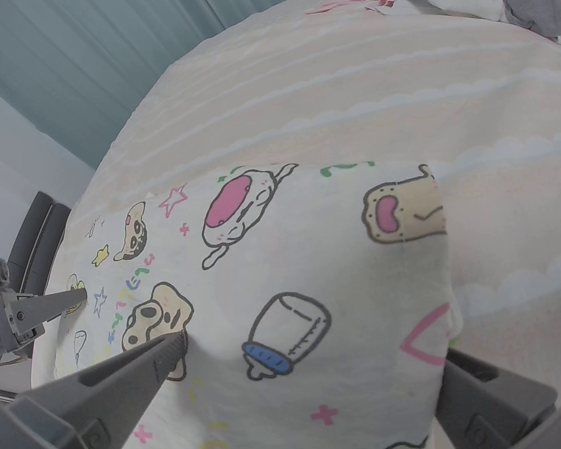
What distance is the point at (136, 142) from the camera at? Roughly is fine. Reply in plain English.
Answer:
Its depth is about 38 centimeters.
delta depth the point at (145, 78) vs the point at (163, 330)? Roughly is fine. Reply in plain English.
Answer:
It's 101 centimeters deeper.
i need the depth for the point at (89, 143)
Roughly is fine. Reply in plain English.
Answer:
I'd estimate 137 centimeters.
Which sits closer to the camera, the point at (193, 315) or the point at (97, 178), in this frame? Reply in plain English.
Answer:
The point at (193, 315) is closer to the camera.
